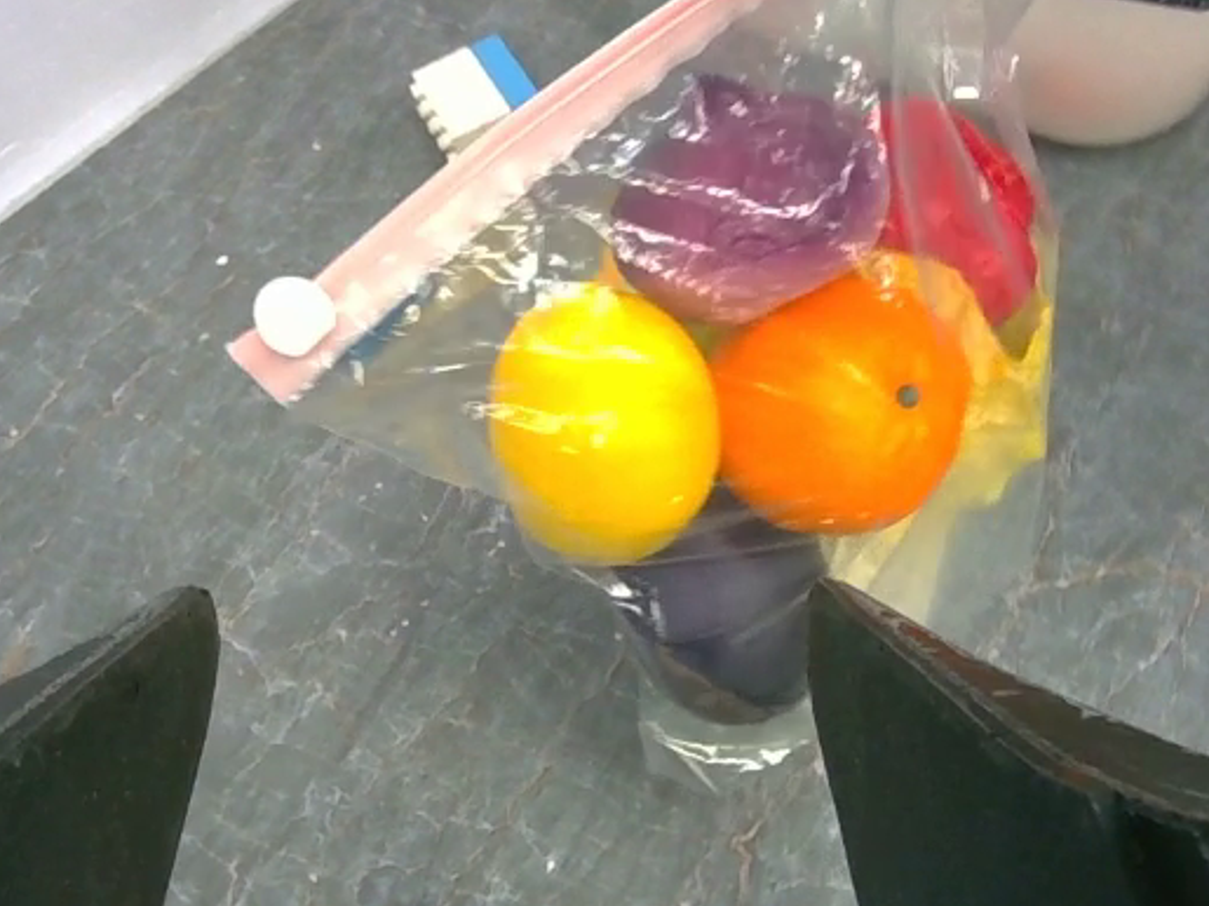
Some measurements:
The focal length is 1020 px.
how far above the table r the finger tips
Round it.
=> 13 in.
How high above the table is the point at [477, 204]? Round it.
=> 11 in.
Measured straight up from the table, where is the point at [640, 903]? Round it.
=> 0 in.
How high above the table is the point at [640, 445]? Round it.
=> 9 in.
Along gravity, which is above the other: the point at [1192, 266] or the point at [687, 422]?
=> The point at [687, 422].
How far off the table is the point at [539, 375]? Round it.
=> 10 in.
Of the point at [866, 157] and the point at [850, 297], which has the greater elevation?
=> The point at [866, 157].
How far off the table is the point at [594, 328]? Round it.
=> 10 in.
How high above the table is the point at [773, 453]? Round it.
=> 8 in.
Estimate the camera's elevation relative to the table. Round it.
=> 18 in.
